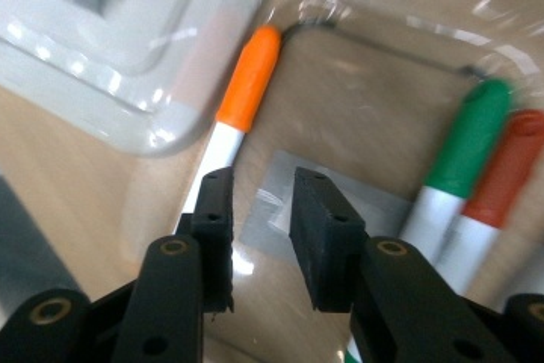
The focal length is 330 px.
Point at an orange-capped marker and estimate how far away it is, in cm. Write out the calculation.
Location: (476, 226)
Edges: (477, 189), (510, 207)
Span in pixels = √((510 − 477)² + (207 − 189)²) = 38 px
True span ≈ 1.4 cm
Distance = focal length × true span / span in pixels = 330 × 1.4 / 38 = 12.2 cm
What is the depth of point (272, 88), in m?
0.160
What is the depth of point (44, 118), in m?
0.193
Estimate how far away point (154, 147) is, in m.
0.169
